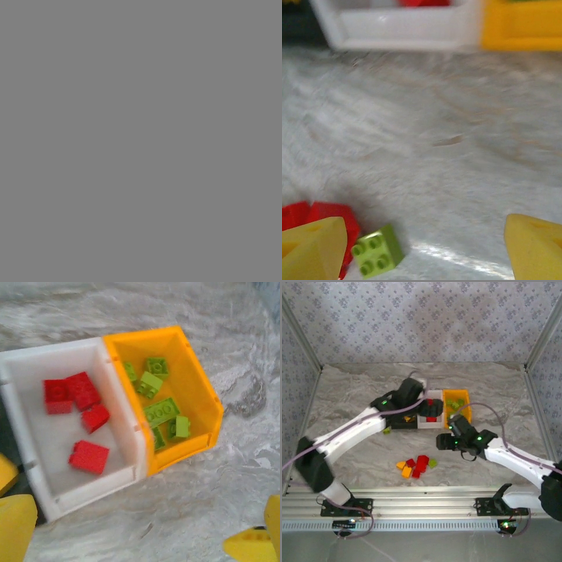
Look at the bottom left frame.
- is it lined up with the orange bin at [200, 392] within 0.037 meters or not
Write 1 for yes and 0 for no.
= 0
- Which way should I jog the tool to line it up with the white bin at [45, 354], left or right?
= left
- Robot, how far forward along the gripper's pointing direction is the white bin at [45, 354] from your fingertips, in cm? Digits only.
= 19.3
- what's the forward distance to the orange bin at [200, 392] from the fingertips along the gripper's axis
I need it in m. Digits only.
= 0.243
